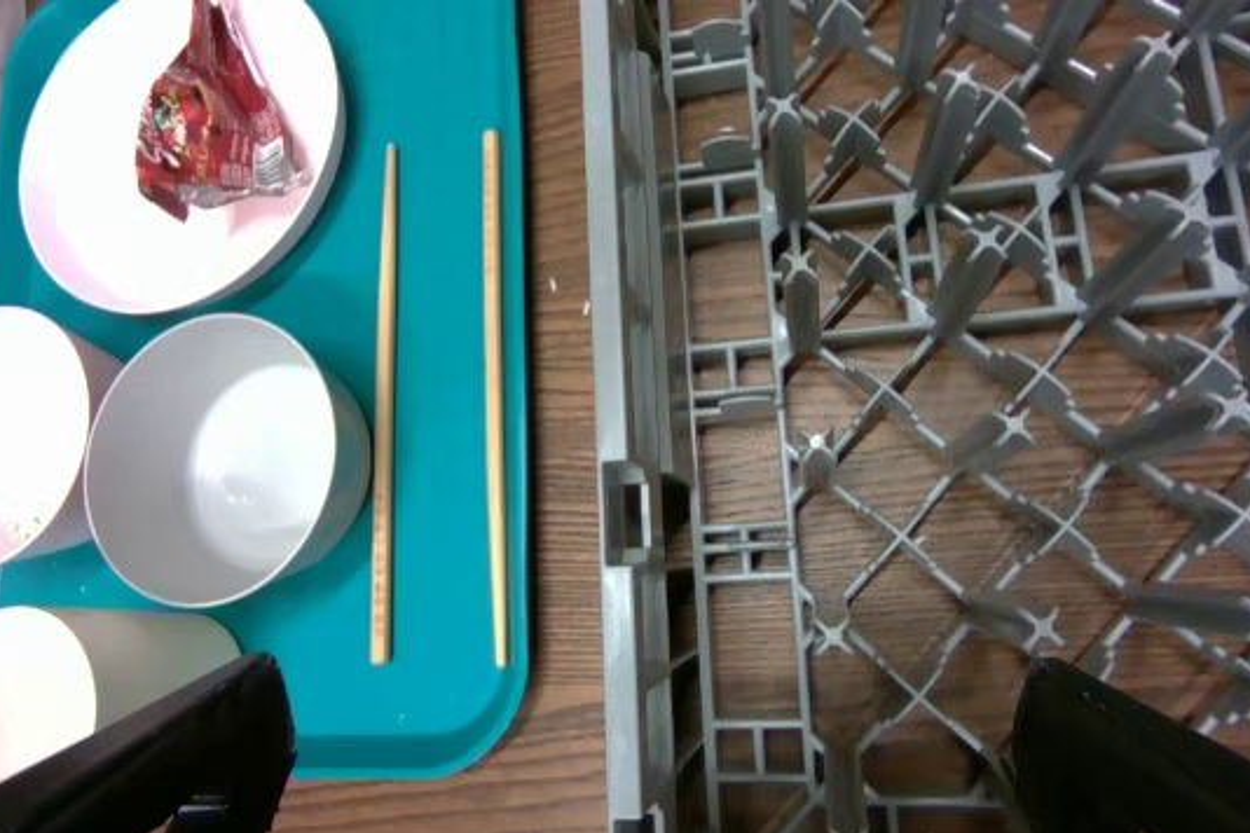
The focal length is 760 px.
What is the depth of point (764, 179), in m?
0.30
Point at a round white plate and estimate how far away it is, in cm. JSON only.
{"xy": [136, 260], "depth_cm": 38.5}
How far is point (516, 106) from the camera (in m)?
0.34
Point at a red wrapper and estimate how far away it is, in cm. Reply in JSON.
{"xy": [216, 150], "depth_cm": 34.7}
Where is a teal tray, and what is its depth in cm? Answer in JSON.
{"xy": [399, 724], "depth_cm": 31.8}
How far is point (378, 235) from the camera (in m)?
0.36
